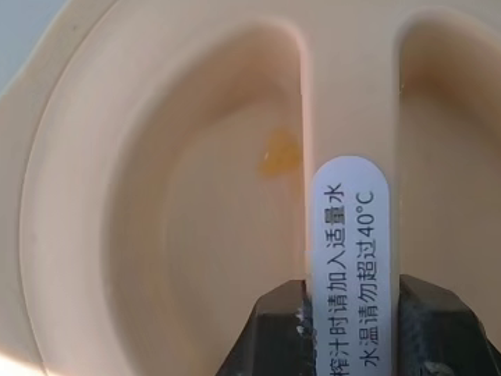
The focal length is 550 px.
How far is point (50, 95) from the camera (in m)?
0.103
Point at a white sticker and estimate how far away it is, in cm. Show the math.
Position in the image: (352, 277)
Endpoints: (312, 280), (390, 279)
Apparent span = √((390 - 312)² + (280 - 279)²) = 78 px
Real span ≈ 1.2 cm
Distance from the camera = focal length × real span / apparent span = 550 × 1.2 / 78 = 8.5 cm
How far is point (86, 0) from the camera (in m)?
0.102
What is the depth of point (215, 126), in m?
0.114
